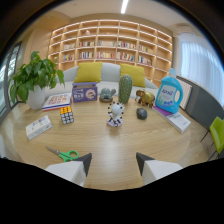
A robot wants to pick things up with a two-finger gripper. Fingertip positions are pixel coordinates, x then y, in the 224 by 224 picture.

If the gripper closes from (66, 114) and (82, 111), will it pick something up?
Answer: No

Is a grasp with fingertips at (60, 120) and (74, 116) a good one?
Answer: Yes

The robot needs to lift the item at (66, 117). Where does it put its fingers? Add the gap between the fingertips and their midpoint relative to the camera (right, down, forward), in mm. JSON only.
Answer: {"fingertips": [[59, 117], [74, 113]], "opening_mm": 74, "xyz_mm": [-203, 14, 357]}

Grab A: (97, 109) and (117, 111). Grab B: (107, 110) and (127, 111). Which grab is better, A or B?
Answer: B

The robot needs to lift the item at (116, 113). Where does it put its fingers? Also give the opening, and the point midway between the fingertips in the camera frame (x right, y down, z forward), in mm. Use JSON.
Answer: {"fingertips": [[107, 109], [127, 111]], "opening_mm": 79, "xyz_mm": [22, -8, 339]}

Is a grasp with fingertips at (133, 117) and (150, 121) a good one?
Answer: No

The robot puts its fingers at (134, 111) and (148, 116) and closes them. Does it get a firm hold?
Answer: Yes

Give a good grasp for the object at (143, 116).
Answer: [[134, 112], [148, 117]]

